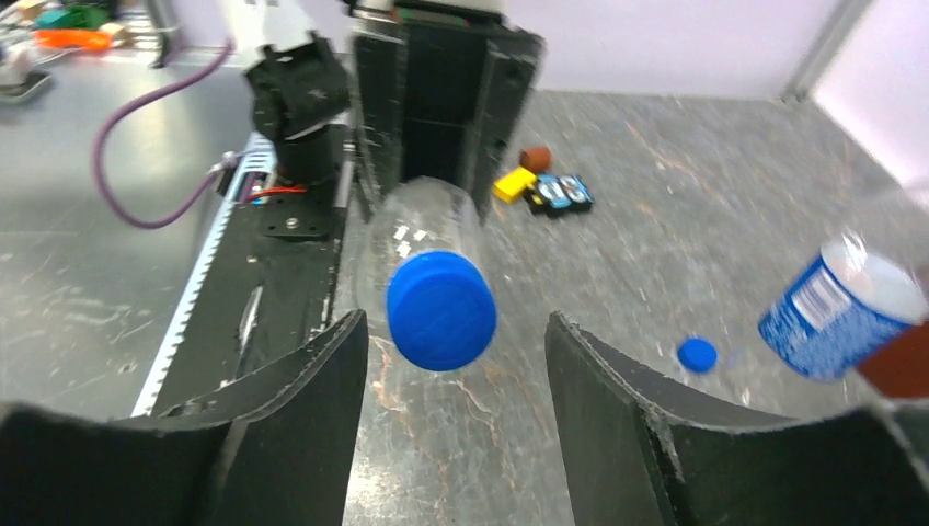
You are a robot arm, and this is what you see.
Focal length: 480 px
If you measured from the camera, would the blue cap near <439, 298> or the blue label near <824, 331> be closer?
blue cap
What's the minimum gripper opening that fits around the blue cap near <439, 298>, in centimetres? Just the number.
2.9
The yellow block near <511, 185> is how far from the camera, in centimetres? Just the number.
53.2
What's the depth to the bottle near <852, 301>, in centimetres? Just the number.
28.3
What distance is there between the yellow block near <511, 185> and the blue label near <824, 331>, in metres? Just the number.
0.319
